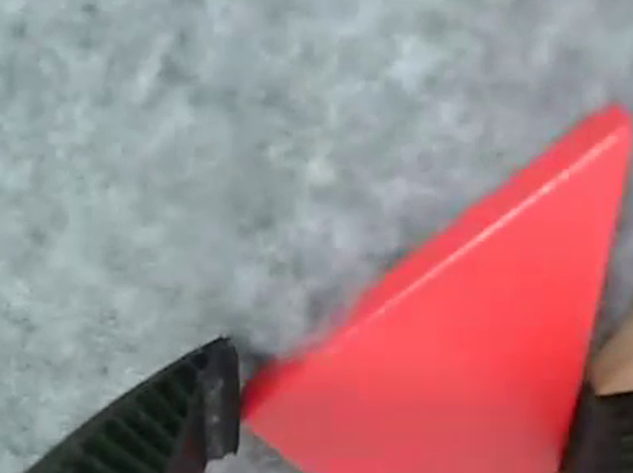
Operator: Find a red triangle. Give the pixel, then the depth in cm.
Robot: <461, 398>, 11.1cm
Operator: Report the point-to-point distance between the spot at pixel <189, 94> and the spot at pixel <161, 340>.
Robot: 4.3cm
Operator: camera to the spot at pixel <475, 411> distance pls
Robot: 11.2cm
